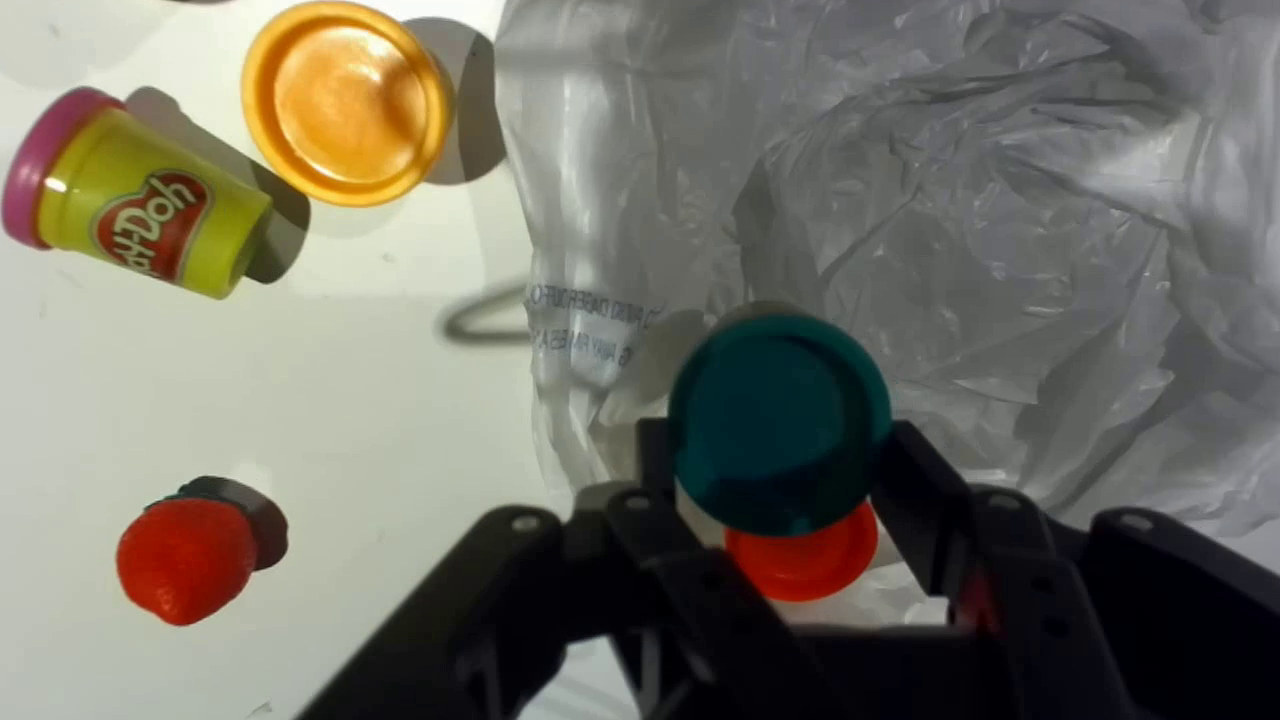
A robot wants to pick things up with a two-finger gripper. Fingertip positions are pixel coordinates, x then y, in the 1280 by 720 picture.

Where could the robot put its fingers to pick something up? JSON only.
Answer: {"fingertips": [[100, 508], [298, 565]]}

